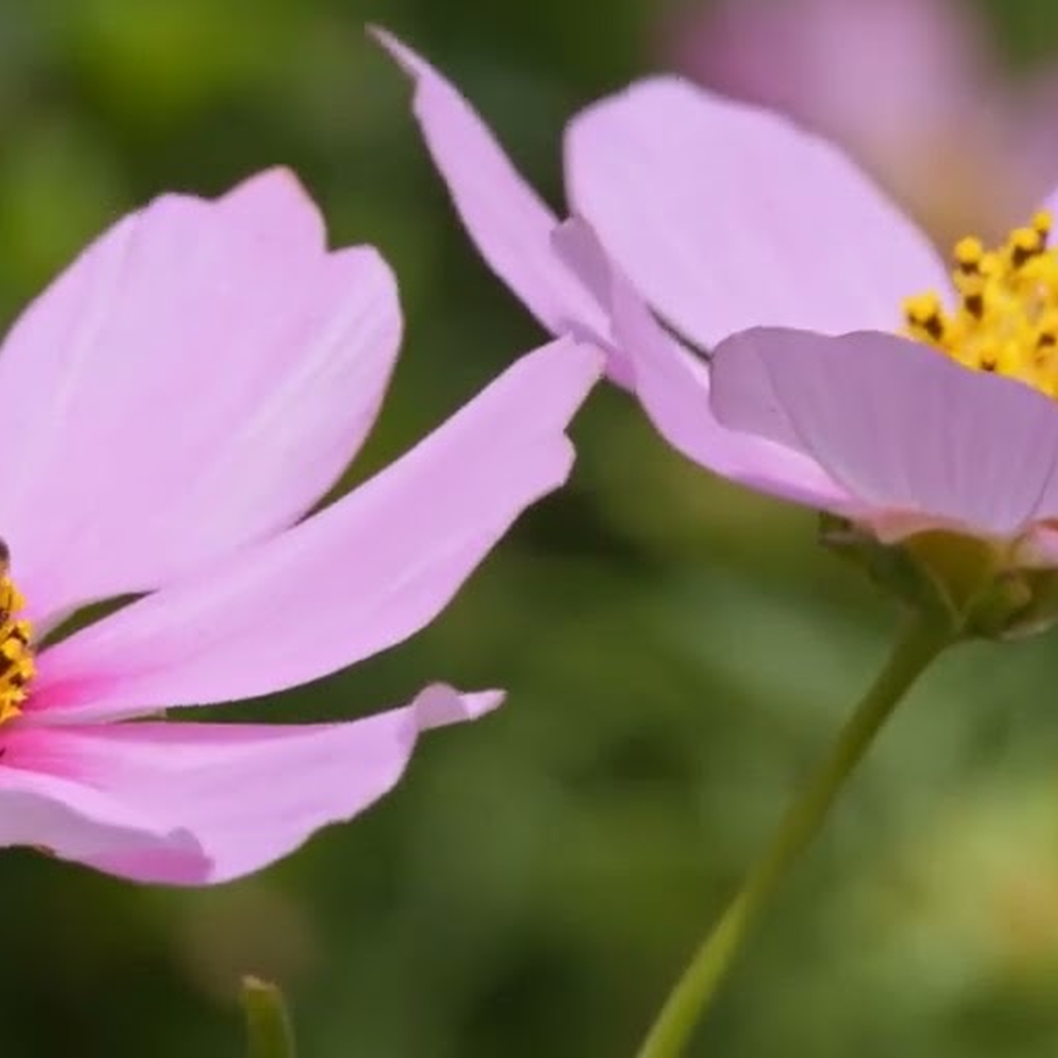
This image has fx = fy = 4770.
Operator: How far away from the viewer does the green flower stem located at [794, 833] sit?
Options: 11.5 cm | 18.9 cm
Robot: 18.9 cm
